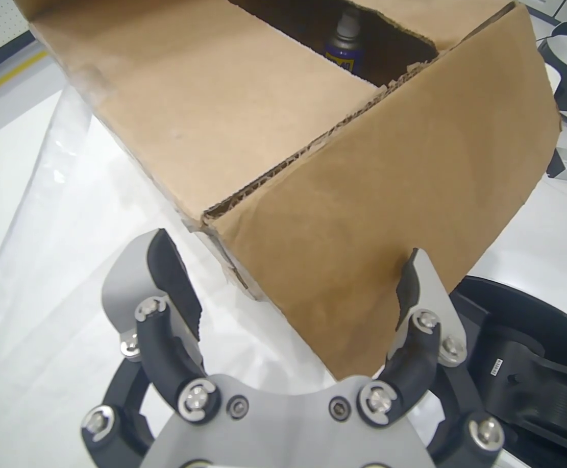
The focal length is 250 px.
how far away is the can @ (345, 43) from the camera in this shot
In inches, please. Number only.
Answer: 9.9
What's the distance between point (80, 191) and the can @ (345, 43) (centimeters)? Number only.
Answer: 34.6
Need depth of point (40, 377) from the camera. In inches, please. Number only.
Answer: 8.1
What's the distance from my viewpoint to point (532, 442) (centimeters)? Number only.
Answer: 39.8
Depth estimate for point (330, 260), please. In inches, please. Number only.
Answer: 4.3
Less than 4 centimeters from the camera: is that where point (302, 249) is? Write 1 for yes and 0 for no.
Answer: 0
